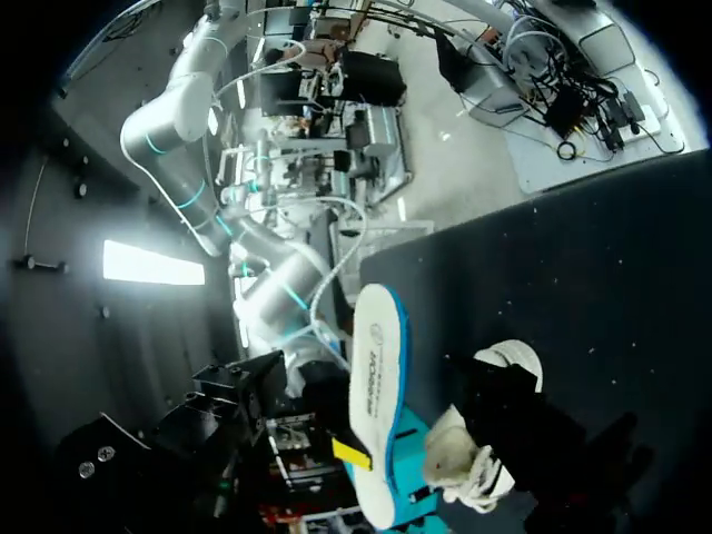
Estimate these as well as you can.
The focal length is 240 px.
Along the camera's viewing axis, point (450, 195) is 131.7 cm out.
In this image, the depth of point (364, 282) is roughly 71.5 cm.
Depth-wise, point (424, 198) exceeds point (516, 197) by 73.8 cm.
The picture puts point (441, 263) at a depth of 33.7 cm.
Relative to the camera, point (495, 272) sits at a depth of 23.6 cm.
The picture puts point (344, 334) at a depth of 147.9 cm.
